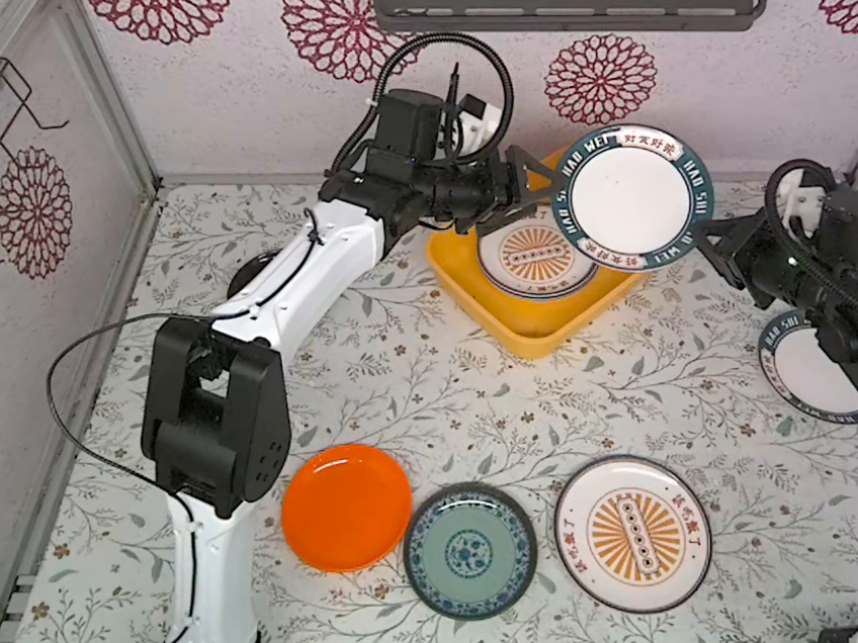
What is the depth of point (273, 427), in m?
0.55
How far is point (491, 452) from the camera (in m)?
0.94
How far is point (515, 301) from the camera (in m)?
1.06
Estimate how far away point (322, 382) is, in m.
1.00
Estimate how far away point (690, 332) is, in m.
1.06
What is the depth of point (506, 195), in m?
0.77
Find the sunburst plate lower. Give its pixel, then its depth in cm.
(629, 533), 87.0 cm
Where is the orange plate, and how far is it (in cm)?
(345, 508), 87.5 cm
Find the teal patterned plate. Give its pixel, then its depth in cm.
(470, 549), 85.9 cm
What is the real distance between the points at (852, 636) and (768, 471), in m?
0.27
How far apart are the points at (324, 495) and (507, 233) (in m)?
0.46
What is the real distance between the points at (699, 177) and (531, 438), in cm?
38.3
